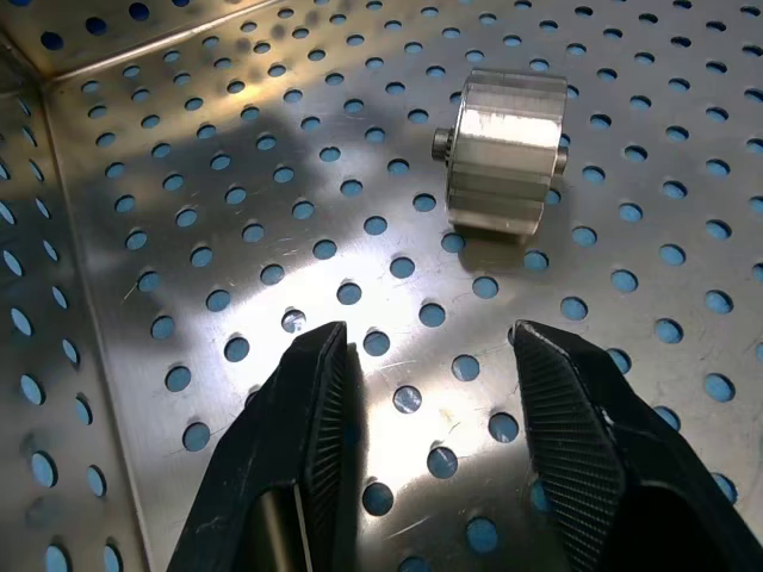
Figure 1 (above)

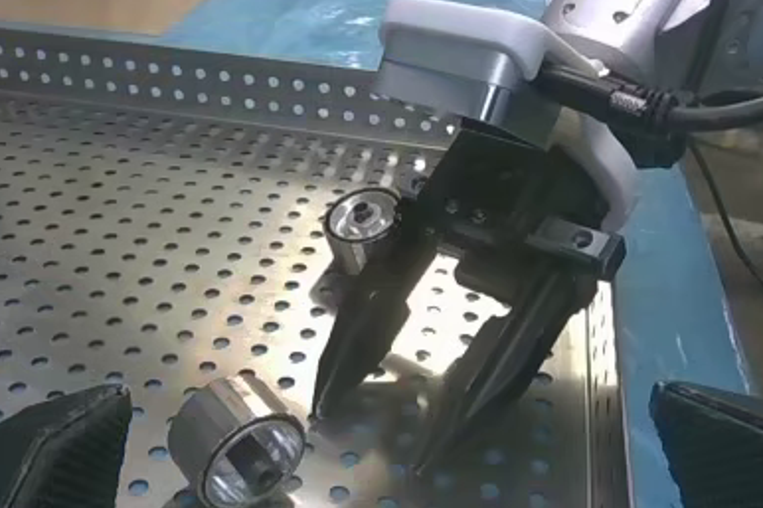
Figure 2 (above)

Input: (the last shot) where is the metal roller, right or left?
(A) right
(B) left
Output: (B)
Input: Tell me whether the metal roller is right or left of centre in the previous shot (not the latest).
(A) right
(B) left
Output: (A)
